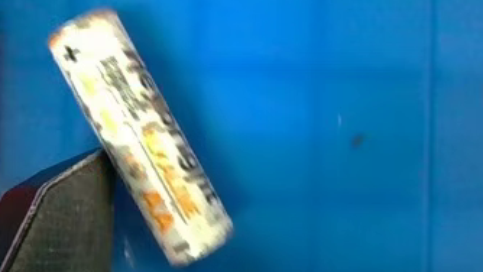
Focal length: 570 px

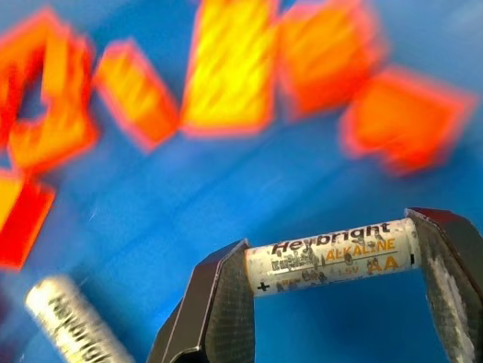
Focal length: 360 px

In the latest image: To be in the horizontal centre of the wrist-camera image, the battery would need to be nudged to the left.
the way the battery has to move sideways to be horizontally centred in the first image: right.
